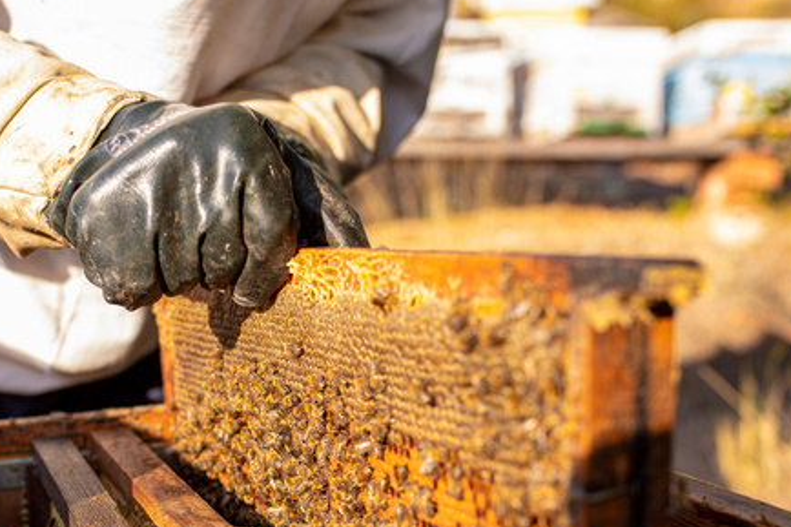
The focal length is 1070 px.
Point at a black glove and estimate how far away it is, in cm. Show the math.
Location: (195, 203)
Endpoints: (50, 206), (356, 214)
Size in pixels = √((356 - 50)² + (214 - 206)²) = 306 px
True size ≈ 19.0 cm
Distance = focal length × true size / size in pixels = 1070 × 19.0 / 306 = 66.4 cm
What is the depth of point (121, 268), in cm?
68.9
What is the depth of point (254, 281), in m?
0.69
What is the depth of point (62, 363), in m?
1.01
